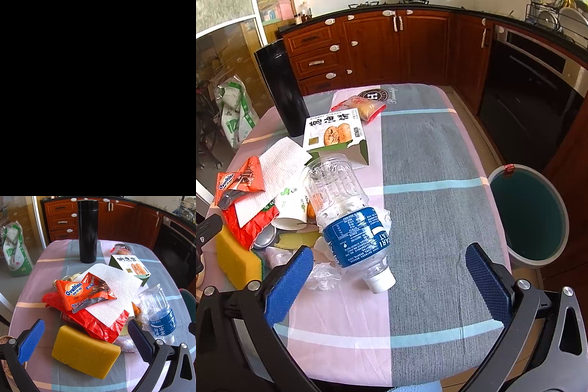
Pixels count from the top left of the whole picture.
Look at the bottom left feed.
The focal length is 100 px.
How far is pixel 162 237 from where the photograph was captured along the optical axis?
76.0cm

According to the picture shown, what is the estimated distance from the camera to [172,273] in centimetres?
73.5

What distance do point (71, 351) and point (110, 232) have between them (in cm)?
146.5

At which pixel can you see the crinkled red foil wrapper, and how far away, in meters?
(102,325), 0.164 meters

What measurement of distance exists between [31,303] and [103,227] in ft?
4.383

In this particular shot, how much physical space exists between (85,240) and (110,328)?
0.883ft

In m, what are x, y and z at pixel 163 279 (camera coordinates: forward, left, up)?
(0.355, -0.273, 0.059)

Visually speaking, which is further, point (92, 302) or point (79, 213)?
point (79, 213)

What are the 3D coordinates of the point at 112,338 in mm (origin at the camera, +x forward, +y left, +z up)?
(161, -26, -74)

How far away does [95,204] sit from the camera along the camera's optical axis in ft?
0.669

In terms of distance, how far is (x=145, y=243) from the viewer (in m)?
1.080

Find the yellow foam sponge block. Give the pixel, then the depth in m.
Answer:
(86, 355), 0.148 m

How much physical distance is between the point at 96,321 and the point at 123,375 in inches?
5.57

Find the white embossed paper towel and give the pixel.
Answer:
(115, 290)

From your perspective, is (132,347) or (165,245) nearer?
(132,347)

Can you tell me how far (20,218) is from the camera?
0.554 meters

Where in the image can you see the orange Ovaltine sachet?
[75, 293]

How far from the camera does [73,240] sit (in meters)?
0.469

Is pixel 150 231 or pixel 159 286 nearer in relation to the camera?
pixel 159 286

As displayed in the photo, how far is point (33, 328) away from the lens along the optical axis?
78mm

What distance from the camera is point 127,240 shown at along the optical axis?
1360 mm
